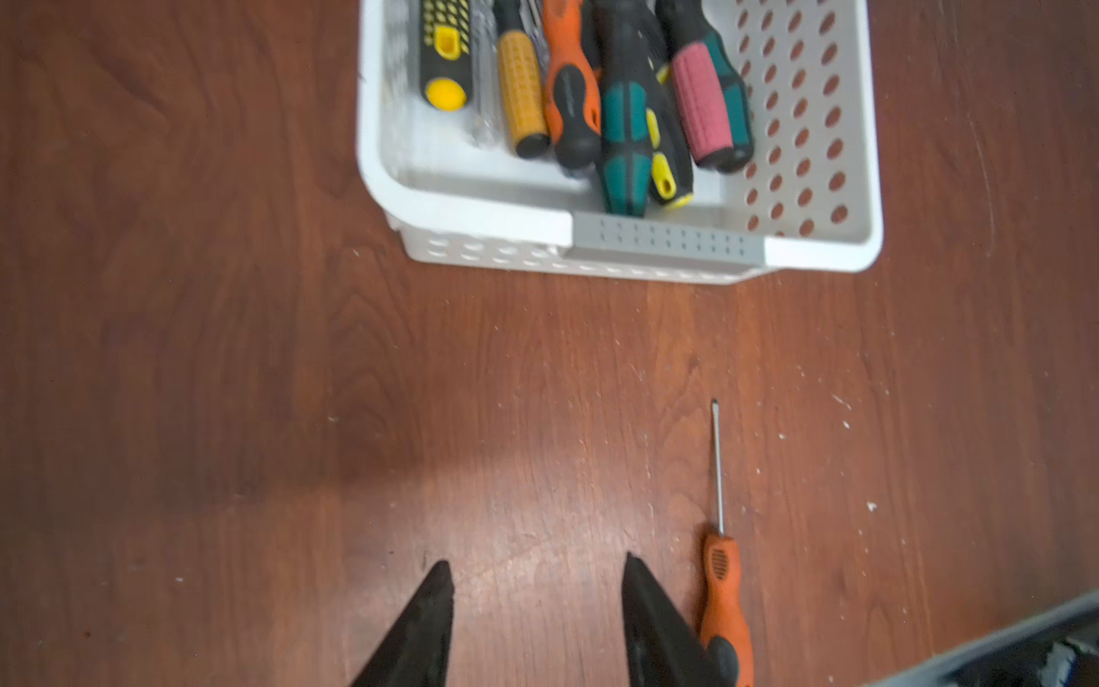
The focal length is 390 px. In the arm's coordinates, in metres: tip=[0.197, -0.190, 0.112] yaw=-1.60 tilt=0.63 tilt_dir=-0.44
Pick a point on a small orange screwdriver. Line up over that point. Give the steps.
Small orange screwdriver: pixel (727, 640)
Spot straight below the gripper: (479, 482)
Error right in the image ≈ 0.127 m
Error up in the image ≈ -0.078 m
Image right, in the arm's axes = (cos(yaw), sin(yaw)) = (cos(-1.60), sin(-1.60)) = (-0.029, -1.000)
Image up, in the arm's axes = (-sin(yaw), cos(yaw)) = (1.000, -0.029)
Move = error right × image right + error up × image up = 0.127 × (-0.029, -1.000) + (-0.078) × (1.000, -0.029) = (-0.082, -0.125) m
Goal = tip + move = (0.197, -0.190) + (-0.082, -0.125) = (0.115, -0.315) m
Distance to move = √((-0.082)² + (-0.125)²) = 0.149 m
Lined up before the move (within 0.02 m)? 0.149 ≥ 0.02, so no
